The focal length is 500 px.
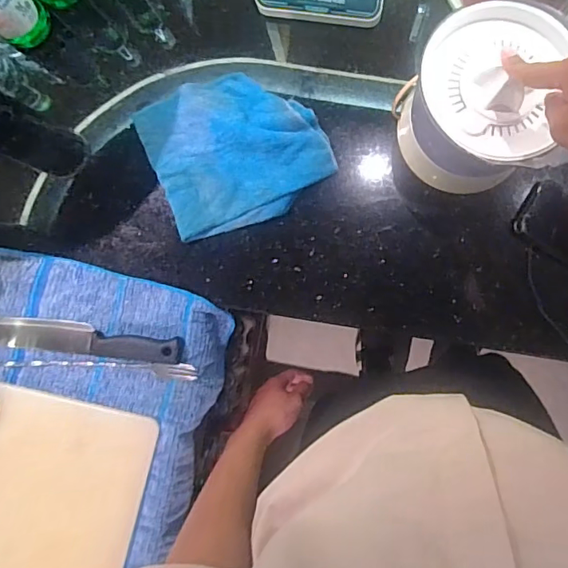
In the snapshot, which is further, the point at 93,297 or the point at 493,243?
the point at 93,297

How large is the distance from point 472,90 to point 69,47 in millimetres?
526

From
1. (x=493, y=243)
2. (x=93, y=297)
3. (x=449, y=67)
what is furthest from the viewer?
(x=93, y=297)

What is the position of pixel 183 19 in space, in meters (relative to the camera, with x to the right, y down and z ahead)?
(-0.159, -0.425, 0.766)

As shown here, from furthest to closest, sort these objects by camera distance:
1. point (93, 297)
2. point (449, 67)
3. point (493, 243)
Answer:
point (93, 297) → point (493, 243) → point (449, 67)

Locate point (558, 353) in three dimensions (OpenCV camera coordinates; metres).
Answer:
(0.322, 0.079, 0.561)

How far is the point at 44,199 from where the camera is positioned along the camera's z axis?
921mm

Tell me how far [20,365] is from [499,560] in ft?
1.82

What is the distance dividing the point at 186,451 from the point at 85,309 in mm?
204

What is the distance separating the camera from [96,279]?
61.7cm

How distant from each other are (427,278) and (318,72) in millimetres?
491

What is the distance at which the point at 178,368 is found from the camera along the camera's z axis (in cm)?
61.0

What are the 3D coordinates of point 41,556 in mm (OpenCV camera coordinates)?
(-268, 299, 651)

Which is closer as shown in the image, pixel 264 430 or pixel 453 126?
pixel 453 126

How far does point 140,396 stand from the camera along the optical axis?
61.8 cm

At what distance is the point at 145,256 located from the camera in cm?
61.5

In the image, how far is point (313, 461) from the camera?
480 millimetres

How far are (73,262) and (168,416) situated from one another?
21.0 cm

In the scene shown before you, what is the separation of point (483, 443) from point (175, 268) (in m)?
0.39

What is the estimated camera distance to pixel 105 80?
79.4 cm

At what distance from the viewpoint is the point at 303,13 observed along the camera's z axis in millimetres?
578

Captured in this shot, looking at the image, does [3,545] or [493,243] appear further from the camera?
[3,545]

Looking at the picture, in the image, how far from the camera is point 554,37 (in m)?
0.40
